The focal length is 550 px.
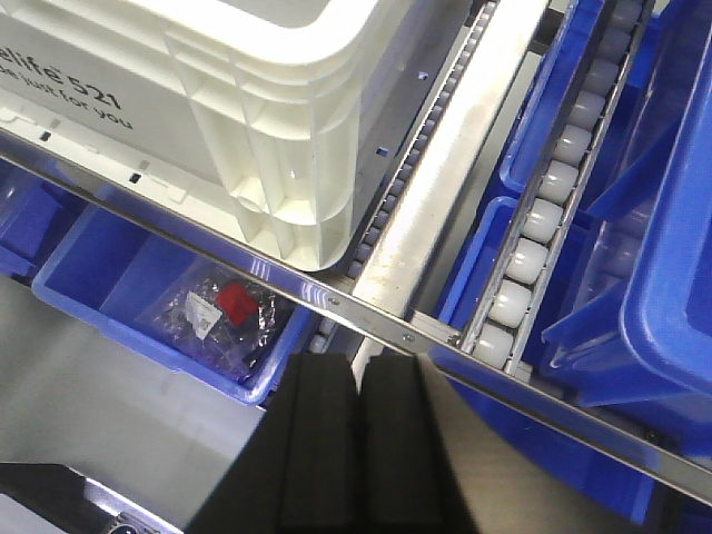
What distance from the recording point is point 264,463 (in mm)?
79

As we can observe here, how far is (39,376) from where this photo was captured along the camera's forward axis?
38.75 inches

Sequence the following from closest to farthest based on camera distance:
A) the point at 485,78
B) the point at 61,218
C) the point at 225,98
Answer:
the point at 225,98 → the point at 485,78 → the point at 61,218

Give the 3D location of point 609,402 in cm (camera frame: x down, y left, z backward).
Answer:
(7.9, -12.7, -27.9)

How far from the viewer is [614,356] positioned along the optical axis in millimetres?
250

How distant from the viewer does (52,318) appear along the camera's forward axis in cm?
102.8

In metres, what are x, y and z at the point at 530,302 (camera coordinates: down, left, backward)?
(0.038, -0.116, -0.371)

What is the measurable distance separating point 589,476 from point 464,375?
643 millimetres

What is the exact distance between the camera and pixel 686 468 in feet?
1.080

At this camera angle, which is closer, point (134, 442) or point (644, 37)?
point (644, 37)

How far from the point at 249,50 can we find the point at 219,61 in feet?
0.062

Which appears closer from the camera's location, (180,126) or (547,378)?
(180,126)

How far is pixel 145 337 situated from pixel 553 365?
1.916 ft

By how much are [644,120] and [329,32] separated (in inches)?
11.58

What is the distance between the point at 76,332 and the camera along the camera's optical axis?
1.021 meters

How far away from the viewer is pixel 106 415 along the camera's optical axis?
96.7 centimetres

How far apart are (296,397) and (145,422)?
38.85 inches

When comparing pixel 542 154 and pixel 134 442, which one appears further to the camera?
pixel 134 442

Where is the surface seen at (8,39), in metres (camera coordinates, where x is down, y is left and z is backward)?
(-0.099, 0.167, -0.264)

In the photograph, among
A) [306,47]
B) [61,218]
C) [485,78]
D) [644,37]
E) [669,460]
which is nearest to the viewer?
[306,47]

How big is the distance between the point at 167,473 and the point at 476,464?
0.992 meters

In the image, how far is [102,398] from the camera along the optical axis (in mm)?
978

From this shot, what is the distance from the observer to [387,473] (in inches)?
3.12
